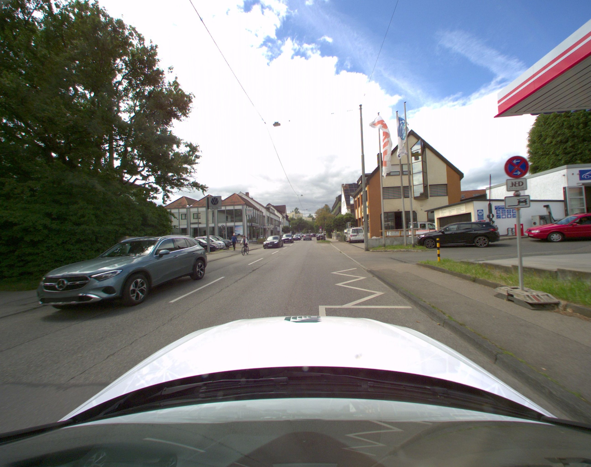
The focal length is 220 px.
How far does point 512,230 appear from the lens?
52.1 ft

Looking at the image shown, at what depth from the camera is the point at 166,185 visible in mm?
13156

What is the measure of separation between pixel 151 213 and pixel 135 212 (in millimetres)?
674

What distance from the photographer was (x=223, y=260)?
47.8 feet

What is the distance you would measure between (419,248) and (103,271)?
50.2 feet

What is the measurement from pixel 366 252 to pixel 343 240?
18.3 m

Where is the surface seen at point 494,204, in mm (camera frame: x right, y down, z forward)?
(14215, -1966, 16159)

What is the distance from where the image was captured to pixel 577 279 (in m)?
4.09

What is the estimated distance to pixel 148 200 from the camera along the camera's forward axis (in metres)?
11.0

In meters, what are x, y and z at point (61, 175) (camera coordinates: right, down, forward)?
(-11.43, -2.68, 10.60)

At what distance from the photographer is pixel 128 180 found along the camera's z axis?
11608 mm

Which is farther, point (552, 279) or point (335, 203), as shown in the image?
point (335, 203)

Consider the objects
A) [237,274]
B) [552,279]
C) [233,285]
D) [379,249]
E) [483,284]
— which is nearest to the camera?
[552,279]

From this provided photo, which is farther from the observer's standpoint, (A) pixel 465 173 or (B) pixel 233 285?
(A) pixel 465 173

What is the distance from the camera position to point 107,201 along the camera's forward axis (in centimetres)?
997

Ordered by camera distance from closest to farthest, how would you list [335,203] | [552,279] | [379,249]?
[552,279] < [379,249] < [335,203]

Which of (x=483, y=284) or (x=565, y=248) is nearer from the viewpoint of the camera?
(x=483, y=284)

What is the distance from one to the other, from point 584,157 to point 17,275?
43.0m

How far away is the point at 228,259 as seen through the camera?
15.1 metres

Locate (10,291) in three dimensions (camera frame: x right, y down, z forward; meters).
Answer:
(-9.06, 1.84, 6.93)

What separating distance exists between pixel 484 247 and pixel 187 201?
42.9 metres

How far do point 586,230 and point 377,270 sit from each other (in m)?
12.8

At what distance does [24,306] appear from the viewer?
5.55 meters
